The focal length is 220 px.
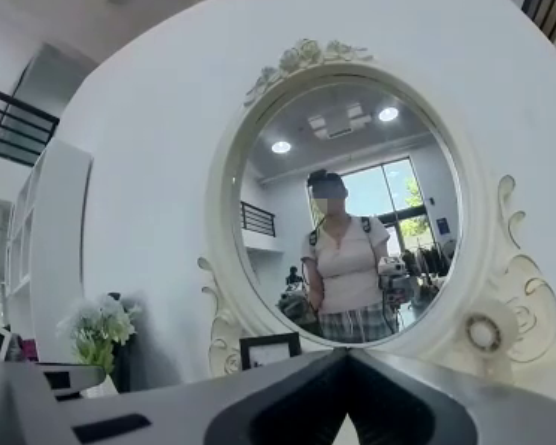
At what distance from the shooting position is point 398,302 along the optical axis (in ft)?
1.098

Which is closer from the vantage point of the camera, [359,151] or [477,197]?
[477,197]

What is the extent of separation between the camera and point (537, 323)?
0.171 metres

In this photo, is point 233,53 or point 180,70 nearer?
point 233,53

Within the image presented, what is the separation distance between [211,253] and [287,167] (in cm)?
24.6

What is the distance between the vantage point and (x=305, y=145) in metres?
0.501

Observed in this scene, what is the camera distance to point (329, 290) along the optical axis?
0.401 metres

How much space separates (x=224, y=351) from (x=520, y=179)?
0.652m

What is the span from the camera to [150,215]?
2.334ft

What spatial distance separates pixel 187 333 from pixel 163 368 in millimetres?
178

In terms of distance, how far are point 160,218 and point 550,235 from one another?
2.999 ft

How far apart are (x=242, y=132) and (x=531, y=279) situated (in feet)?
2.107

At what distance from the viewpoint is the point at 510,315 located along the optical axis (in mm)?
152

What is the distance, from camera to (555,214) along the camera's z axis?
0.190 m

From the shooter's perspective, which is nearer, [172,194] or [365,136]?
[365,136]

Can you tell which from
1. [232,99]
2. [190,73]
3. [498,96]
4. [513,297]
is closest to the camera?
[513,297]

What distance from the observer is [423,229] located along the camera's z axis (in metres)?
0.338

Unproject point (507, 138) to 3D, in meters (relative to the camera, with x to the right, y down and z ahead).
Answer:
(0.383, -0.164, 0.252)

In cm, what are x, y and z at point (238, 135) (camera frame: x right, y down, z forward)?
(-9.7, -20.1, 53.1)

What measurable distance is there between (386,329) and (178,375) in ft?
1.897

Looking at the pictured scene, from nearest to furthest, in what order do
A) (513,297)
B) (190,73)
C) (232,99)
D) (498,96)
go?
(513,297)
(498,96)
(232,99)
(190,73)

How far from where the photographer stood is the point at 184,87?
0.739 m

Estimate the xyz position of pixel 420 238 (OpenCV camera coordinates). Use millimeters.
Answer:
(245, 25, 338)
